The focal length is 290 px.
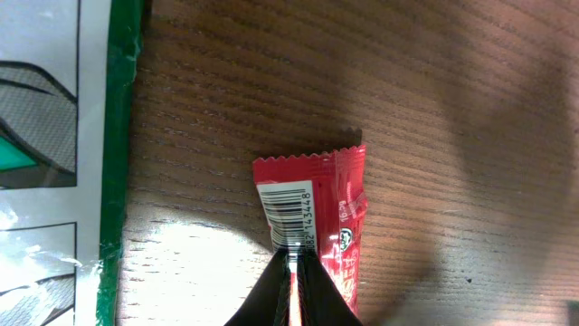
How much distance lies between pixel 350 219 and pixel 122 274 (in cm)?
7.2

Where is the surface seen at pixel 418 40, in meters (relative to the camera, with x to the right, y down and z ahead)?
(0.035, -0.034, 0.080)

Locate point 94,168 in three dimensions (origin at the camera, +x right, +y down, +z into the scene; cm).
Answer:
(-4.2, 0.1, 6.3)

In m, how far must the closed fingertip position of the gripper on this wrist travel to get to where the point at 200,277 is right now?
0.030

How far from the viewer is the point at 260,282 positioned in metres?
0.071

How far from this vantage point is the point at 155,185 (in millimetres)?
79

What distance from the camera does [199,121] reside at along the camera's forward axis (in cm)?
7.5

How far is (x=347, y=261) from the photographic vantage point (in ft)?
0.313

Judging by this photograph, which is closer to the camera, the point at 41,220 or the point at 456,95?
the point at 41,220

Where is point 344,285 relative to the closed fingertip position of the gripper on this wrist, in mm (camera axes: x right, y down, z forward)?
(18, 7, 2)

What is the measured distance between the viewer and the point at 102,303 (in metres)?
0.079

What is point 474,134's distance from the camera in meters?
0.100

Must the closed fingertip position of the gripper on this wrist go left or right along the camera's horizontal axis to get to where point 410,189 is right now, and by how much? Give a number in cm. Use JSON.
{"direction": "right", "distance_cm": 4.3}

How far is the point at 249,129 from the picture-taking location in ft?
0.259

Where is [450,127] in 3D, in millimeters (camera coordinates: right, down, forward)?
(52, -12, 96)

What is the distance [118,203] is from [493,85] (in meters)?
0.114

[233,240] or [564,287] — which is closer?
[233,240]

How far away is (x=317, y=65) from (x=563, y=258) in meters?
0.173

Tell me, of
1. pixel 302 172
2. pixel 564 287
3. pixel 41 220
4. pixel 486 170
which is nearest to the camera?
pixel 41 220

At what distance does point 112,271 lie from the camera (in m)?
0.077

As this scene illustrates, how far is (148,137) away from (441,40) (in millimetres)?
83

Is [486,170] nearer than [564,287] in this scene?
Yes

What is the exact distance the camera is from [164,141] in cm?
7.5

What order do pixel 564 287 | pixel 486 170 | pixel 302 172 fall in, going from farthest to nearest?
pixel 564 287, pixel 486 170, pixel 302 172

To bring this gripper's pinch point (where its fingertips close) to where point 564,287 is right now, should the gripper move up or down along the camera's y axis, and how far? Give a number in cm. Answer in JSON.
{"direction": "down", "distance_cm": 3.8}

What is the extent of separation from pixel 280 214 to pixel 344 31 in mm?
52

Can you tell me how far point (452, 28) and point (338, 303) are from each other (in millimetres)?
78
